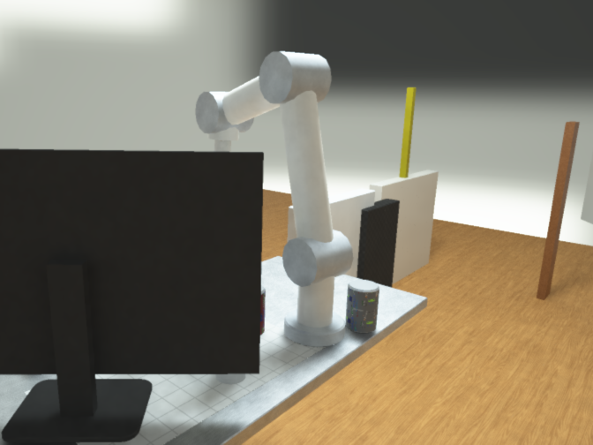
Give me the range from the camera to the can seen at (362, 306). In cm, please. Answer in a sentence.
Relative to the camera, the can seen at (362, 306) sits at a depth of 116.0 centimeters.
Camera-wise, the spot at pixel (312, 399) or the spot at pixel (0, 363), which is closer? Answer in a sentence.
Checking the spot at pixel (312, 399) against the spot at pixel (0, 363), the one with less depth is the spot at pixel (0, 363).
Distance from camera to the spot at pixel (515, 370) minus distance to the monitor seen at (68, 273): what is it in cm? Answer in a sentence.
The spot at pixel (515, 370) is farther from the camera than the monitor seen at (68, 273) by 167.4 centimeters.
Compare the depth of the spot at pixel (262, 366) and the spot at pixel (557, 369); which is closer to the camera? Answer in a sentence.
When the spot at pixel (262, 366) and the spot at pixel (557, 369) are compared by distance to the camera, the closer is the spot at pixel (262, 366).
How far apart are the monitor seen at (68, 273) and the spot at pixel (557, 369) in real space, point to point in cm? Answer in a sentence.
The distance of the monitor seen at (68, 273) from the spot at pixel (557, 369) is about 240.7 centimeters.
What is the distance between the camera and the spot at pixel (293, 346) in cm? Answer in a sentence.
Seen from the camera, the spot at pixel (293, 346) lies at a depth of 110.1 centimeters.
What's the distance from my viewpoint to the spot at pixel (198, 275) in cm? Answer in a sentence.
In camera coordinates, the spot at pixel (198, 275) has a depth of 79.5 centimeters.
